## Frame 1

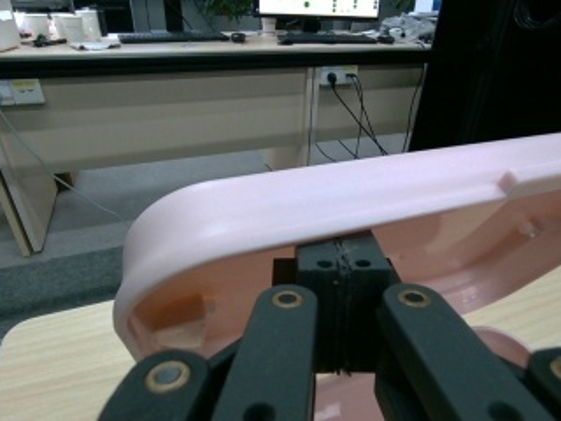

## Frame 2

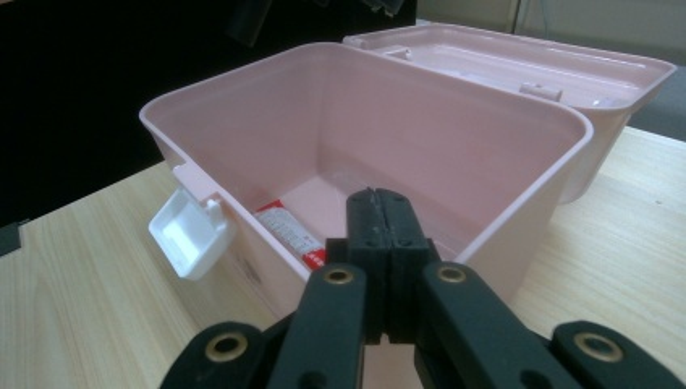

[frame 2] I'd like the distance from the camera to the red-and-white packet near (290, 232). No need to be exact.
I'd estimate 28cm.
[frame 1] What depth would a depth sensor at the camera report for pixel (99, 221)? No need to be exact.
Estimated at 176cm.
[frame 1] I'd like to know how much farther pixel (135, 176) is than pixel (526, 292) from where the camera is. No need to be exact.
By about 171cm.
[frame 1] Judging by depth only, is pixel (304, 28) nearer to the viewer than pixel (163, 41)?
no
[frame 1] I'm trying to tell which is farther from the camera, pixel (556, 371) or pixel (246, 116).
The more distant is pixel (246, 116).
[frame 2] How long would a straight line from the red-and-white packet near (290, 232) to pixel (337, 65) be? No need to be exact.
About 14cm.
